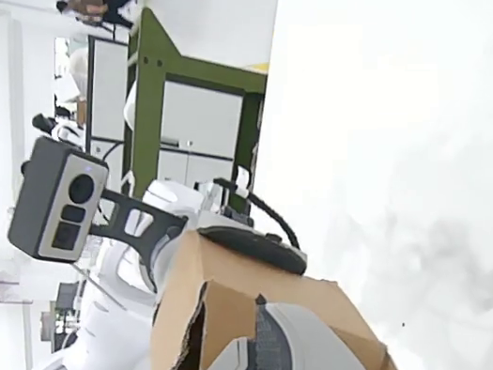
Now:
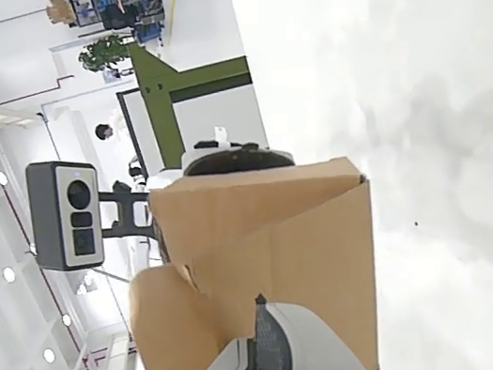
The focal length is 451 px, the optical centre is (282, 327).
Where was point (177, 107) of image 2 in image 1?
[166, 90]
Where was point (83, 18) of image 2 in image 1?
out of view
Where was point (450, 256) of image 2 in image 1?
[423, 369]
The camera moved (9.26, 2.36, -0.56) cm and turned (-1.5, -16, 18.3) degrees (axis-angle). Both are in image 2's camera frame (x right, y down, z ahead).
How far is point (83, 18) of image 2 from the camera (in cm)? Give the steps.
Same point in image 1: out of view, so can't triangulate
Depth: about 424.6 cm
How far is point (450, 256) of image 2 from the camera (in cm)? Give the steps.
Same point in image 1: (423, 369)
Lens distortion: small
With the camera's turn undone = (423, 369) rotated by (1.5, 16, -18.3) degrees = (582, 287)
Shift in x = 582 - 450 = 132 px
Pixels from centre = 582 - 282 = 300 px
Depth = (focal length * move right - pixels from centre * move ahead) / shift = (451 * 9.26 - 300 * (-0.56)) / 132 = (4176.26 - (-168)) / 132 = 4344.26 / 132 = 32.9 cm
